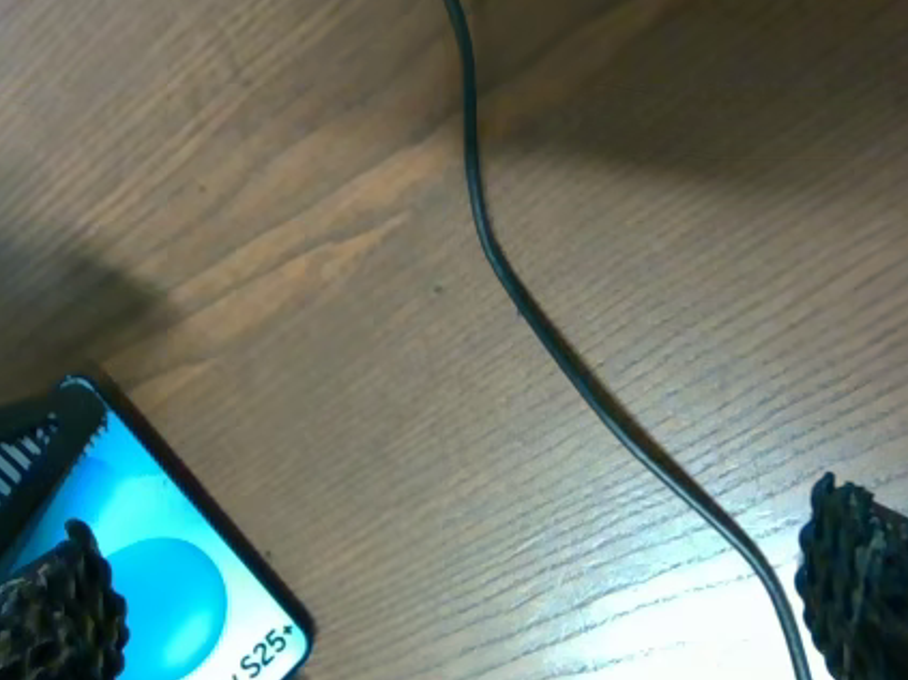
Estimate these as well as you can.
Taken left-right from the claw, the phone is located 89 mm to the left.
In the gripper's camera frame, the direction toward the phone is down.
